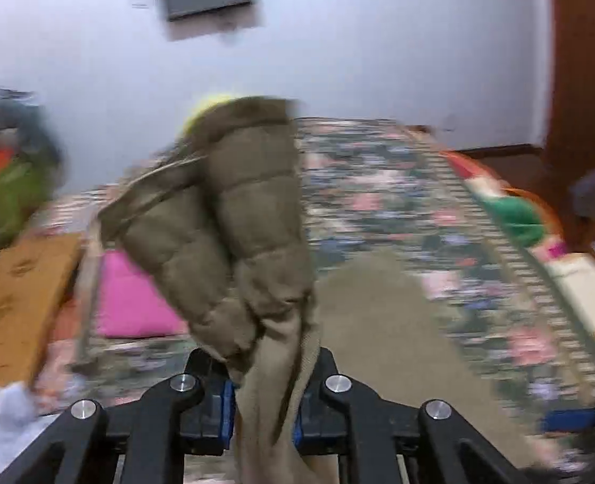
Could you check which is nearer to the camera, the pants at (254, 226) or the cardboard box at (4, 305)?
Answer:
the pants
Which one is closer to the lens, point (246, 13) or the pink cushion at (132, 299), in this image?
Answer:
the pink cushion at (132, 299)
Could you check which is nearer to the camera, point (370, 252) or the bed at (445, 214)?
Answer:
point (370, 252)
